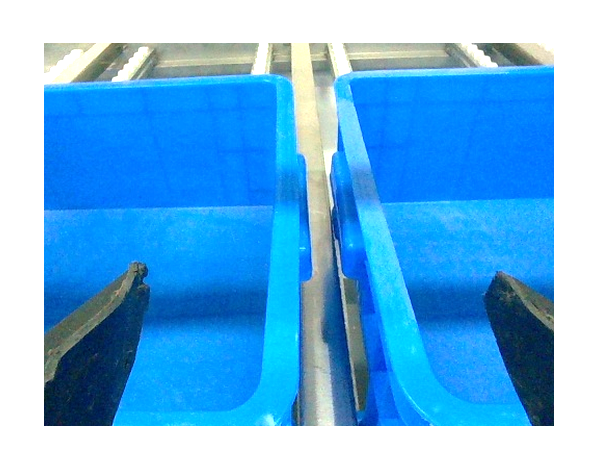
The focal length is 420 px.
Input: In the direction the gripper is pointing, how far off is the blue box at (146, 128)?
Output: Along the gripper's pointing direction, the blue box at (146, 128) lies ahead of the fingertips by 31.6 centimeters.
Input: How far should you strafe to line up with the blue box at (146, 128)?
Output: Seen from the wrist camera, the blue box at (146, 128) is offset from the fingertips by 14.6 centimeters left.
